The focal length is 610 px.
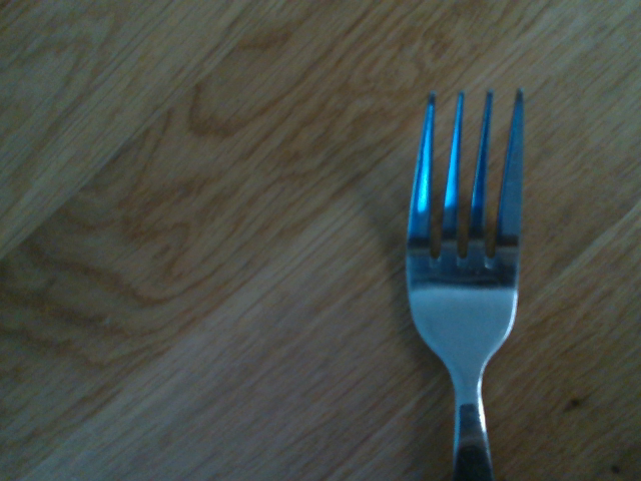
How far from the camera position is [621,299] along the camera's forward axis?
145 millimetres

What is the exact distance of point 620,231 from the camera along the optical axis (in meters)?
0.147

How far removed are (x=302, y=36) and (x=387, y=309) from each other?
0.075 meters

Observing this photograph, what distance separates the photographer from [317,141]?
0.522 feet

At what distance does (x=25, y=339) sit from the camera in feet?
0.536

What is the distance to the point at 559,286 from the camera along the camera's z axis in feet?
0.484

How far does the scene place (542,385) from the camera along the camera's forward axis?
0.477 ft

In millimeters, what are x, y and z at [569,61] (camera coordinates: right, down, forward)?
(62, -43, 153)

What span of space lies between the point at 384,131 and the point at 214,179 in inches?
1.83

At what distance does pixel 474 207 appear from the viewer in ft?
0.492

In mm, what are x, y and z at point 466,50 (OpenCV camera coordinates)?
(37, -47, 157)

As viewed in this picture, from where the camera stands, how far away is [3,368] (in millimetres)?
163

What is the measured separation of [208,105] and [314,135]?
0.030 m

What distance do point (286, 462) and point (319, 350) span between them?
2.8 cm

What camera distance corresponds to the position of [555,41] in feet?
0.505

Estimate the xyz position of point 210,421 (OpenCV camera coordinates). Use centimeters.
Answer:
(-2.8, 4.7, 15.4)

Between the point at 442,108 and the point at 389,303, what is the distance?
0.051 metres

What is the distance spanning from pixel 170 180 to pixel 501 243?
87mm
